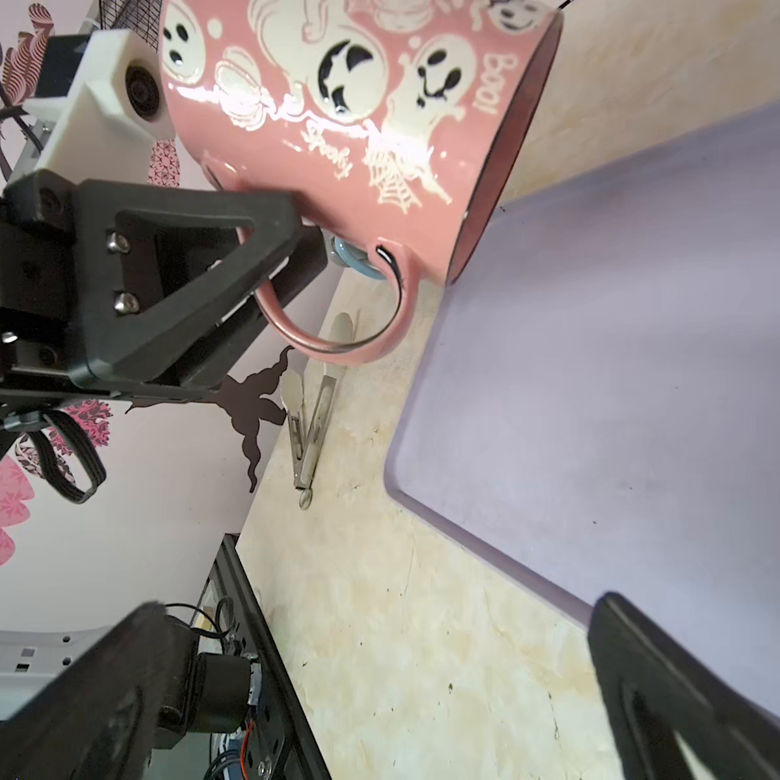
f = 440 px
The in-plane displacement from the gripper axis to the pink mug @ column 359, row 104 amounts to 0.01 m left and 0.10 m up.
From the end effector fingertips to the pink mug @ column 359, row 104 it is 0.14 m.
